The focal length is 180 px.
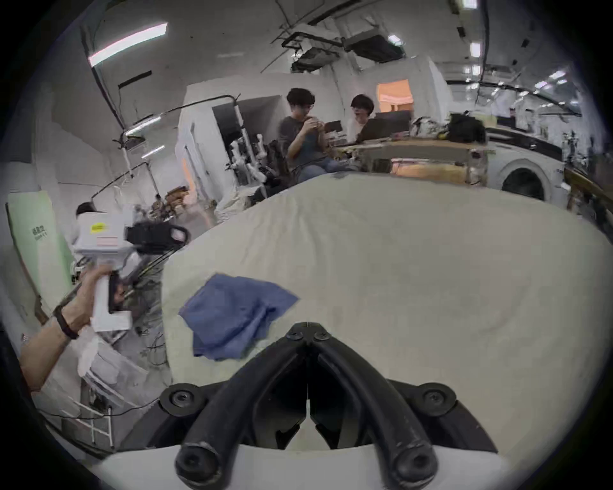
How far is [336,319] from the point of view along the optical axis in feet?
0.864

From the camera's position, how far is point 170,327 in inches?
12.74

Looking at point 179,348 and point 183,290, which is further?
point 183,290

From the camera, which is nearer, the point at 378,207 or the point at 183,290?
the point at 183,290

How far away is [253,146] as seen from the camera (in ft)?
8.805

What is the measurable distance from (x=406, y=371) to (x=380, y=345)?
0.052 metres

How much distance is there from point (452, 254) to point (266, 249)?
0.459 metres

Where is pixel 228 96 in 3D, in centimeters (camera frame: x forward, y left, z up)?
(105.3, 63.5, 121.1)

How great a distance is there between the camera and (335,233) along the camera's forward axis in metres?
0.477

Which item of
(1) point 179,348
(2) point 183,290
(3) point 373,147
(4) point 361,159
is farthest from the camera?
(4) point 361,159

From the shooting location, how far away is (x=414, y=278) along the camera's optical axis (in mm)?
282

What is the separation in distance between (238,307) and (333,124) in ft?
18.328

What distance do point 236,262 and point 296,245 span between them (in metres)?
0.176

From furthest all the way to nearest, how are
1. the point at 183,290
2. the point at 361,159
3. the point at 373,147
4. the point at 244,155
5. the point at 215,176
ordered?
the point at 215,176, the point at 244,155, the point at 361,159, the point at 373,147, the point at 183,290

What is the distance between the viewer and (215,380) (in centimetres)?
21.1

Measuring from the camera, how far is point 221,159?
3413 millimetres

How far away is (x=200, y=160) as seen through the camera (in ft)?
12.632

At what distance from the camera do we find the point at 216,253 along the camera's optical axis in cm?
56.7

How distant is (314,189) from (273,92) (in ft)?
15.191

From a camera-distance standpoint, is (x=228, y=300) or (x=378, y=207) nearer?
(x=228, y=300)

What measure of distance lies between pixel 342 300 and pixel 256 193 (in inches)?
109.79

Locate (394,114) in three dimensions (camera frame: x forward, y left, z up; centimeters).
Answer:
(100.6, -64.6, 96.7)

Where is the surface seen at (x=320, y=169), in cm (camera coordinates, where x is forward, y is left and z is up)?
(141.1, -11.3, 62.8)
